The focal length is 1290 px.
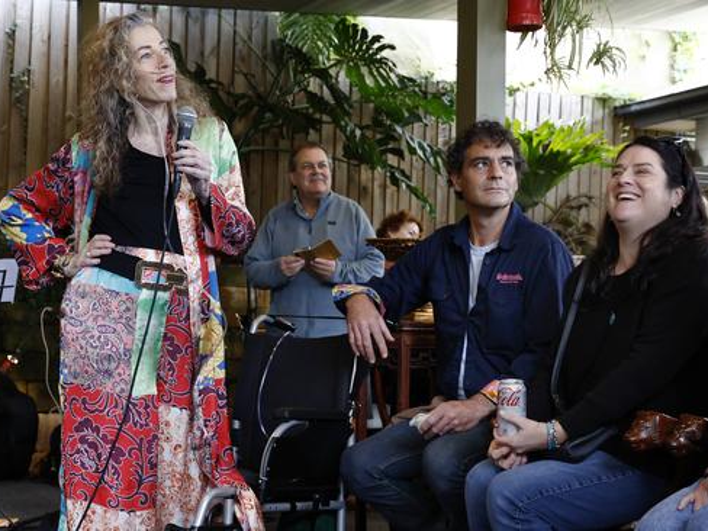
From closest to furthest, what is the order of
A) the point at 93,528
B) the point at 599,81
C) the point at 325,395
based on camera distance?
the point at 93,528
the point at 325,395
the point at 599,81

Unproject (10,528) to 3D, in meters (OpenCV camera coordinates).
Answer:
(-1.31, 1.00, 4.93)

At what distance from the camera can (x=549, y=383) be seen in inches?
131

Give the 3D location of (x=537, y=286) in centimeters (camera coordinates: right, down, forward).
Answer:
(53, 6, 370)

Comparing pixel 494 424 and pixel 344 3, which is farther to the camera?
pixel 344 3

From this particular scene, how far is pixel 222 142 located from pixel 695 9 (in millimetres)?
6548

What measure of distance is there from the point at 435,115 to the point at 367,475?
6.22 m

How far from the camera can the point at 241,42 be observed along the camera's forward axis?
9.68m

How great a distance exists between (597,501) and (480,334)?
88 cm

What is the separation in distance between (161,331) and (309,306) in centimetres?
269

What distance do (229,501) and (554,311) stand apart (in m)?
1.07

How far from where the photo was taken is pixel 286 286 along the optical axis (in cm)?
595

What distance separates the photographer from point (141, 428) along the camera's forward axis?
3.21 metres

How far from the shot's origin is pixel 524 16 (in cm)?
581

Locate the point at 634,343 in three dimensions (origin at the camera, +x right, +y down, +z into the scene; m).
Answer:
(0.66, 0.18, 3.03)

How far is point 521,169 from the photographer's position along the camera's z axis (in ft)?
13.2

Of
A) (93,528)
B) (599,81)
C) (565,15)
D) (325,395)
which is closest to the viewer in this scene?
(93,528)

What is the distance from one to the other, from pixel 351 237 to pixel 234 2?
2.75 metres

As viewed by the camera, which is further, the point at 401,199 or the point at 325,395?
the point at 401,199

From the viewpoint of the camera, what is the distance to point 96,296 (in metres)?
3.21

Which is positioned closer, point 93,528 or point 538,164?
point 93,528

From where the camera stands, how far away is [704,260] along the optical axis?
3030 millimetres

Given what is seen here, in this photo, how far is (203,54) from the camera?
9.57 metres
